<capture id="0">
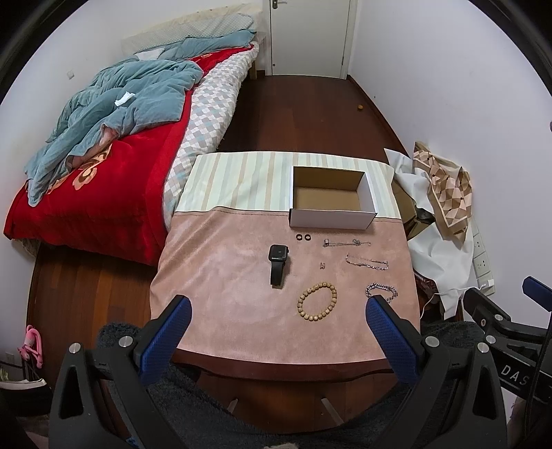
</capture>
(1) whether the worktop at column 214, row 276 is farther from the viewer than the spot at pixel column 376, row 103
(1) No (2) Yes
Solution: (1) No
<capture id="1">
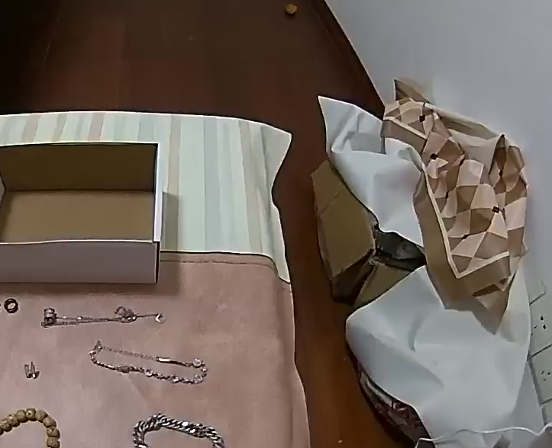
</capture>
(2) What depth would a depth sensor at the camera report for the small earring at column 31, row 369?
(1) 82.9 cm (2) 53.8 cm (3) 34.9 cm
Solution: (3) 34.9 cm
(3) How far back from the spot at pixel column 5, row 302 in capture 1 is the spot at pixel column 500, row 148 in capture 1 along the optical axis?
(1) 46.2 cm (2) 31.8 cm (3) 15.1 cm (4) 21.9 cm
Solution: (1) 46.2 cm
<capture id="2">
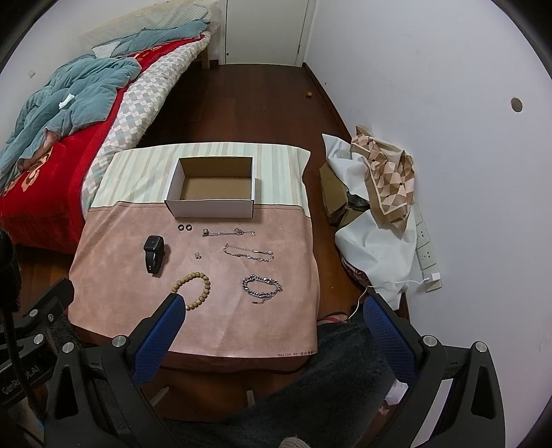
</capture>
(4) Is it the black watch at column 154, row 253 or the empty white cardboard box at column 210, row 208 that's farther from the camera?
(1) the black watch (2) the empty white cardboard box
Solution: (2) the empty white cardboard box
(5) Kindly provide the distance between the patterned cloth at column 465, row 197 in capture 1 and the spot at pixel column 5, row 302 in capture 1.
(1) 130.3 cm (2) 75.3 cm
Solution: (2) 75.3 cm
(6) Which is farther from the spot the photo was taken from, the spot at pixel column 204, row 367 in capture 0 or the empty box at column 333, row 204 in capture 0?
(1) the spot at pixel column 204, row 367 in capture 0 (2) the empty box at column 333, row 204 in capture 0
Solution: (2) the empty box at column 333, row 204 in capture 0
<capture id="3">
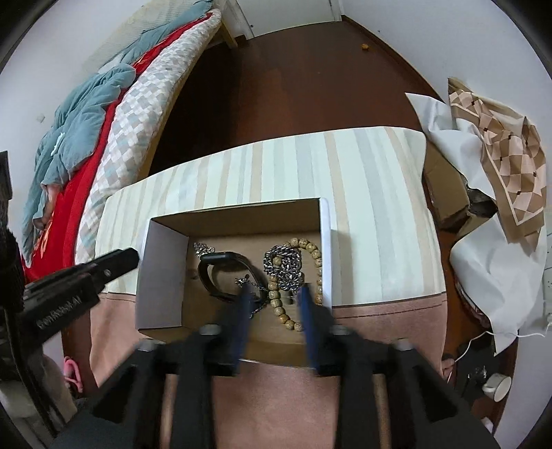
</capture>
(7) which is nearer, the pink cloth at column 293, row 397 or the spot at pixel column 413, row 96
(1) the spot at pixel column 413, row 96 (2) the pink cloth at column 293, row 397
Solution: (2) the pink cloth at column 293, row 397
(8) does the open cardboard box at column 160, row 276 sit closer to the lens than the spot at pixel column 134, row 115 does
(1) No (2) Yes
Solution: (2) Yes
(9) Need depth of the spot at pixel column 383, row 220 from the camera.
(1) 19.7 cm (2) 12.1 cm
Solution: (1) 19.7 cm
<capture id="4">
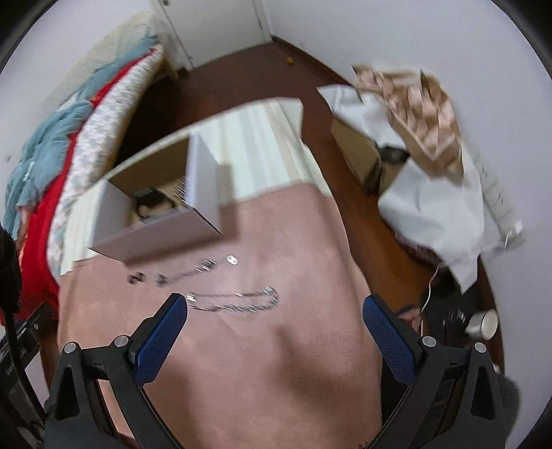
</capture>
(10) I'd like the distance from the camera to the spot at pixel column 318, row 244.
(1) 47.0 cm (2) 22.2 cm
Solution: (2) 22.2 cm
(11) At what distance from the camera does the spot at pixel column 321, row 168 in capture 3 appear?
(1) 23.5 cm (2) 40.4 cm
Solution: (1) 23.5 cm
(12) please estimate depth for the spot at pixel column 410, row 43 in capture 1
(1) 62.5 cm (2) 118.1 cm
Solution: (2) 118.1 cm
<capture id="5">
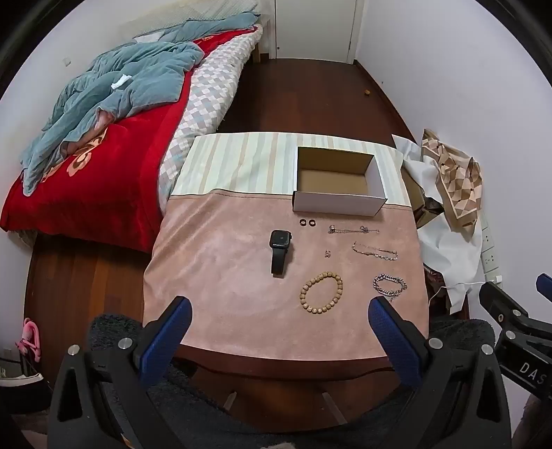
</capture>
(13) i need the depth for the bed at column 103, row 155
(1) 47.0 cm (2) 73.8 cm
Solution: (1) 47.0 cm
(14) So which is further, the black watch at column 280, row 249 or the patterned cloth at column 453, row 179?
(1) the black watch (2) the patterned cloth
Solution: (2) the patterned cloth
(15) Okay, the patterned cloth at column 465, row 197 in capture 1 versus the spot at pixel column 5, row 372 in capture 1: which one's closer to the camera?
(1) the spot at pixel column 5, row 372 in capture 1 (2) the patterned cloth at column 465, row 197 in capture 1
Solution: (1) the spot at pixel column 5, row 372 in capture 1
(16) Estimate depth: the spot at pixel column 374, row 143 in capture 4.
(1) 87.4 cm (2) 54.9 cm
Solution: (2) 54.9 cm
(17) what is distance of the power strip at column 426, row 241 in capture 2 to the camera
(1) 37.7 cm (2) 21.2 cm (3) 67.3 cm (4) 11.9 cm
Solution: (3) 67.3 cm
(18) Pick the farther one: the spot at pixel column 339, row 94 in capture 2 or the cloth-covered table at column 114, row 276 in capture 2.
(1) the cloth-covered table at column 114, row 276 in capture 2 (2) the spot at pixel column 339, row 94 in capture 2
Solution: (2) the spot at pixel column 339, row 94 in capture 2
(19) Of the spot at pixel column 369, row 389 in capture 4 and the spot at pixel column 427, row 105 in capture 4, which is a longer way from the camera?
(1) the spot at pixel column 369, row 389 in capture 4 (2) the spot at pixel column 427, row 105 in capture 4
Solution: (2) the spot at pixel column 427, row 105 in capture 4
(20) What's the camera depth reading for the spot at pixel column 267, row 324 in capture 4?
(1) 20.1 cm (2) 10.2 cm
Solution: (1) 20.1 cm
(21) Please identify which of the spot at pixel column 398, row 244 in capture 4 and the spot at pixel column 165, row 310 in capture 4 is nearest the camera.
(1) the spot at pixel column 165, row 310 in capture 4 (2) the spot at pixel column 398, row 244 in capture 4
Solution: (1) the spot at pixel column 165, row 310 in capture 4
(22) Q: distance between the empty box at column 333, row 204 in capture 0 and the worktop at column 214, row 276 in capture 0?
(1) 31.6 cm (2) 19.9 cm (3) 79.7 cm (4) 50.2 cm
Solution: (1) 31.6 cm
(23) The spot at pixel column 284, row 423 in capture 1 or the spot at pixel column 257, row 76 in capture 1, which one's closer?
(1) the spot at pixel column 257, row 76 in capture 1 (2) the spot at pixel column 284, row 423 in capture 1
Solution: (2) the spot at pixel column 284, row 423 in capture 1
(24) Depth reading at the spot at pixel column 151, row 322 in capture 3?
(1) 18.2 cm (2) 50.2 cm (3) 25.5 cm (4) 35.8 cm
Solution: (1) 18.2 cm
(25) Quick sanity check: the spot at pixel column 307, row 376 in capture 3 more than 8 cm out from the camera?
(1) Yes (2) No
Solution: (1) Yes
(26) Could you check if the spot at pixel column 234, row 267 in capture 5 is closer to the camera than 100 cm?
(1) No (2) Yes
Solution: (2) Yes
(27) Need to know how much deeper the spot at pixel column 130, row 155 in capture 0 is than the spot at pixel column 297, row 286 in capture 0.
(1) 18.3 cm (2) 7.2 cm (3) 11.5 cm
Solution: (3) 11.5 cm
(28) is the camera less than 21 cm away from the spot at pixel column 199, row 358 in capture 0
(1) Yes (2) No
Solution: (2) No
